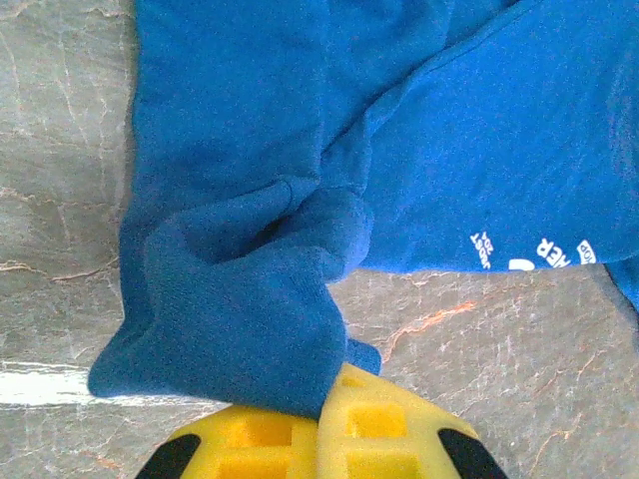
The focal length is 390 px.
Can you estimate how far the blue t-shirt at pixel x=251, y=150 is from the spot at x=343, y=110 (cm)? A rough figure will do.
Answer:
It's about 5 centimeters.
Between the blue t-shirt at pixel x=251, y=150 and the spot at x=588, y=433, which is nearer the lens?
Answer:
The blue t-shirt at pixel x=251, y=150 is closer to the camera.
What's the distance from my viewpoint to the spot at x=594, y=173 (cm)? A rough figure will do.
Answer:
The depth is 32 centimeters.
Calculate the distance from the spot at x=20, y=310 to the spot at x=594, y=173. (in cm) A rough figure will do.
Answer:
roughly 39 centimeters
